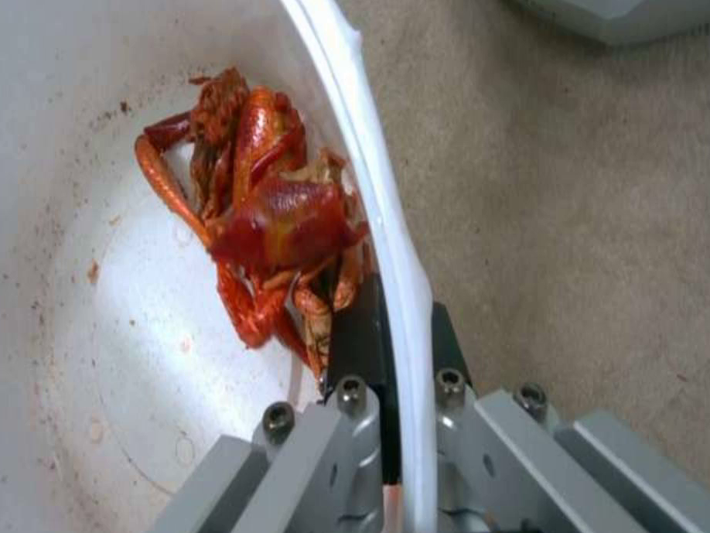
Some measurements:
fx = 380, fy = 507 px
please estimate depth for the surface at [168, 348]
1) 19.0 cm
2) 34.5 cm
1) 19.0 cm
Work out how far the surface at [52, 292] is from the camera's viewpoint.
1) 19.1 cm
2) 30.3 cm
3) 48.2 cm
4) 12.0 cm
1) 19.1 cm
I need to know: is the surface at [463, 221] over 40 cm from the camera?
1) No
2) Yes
2) Yes
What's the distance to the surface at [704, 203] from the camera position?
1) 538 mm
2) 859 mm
1) 538 mm
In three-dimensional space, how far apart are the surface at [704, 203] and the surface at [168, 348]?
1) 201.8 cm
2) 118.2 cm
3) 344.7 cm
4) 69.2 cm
4) 69.2 cm
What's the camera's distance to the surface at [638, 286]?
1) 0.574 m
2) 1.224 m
1) 0.574 m
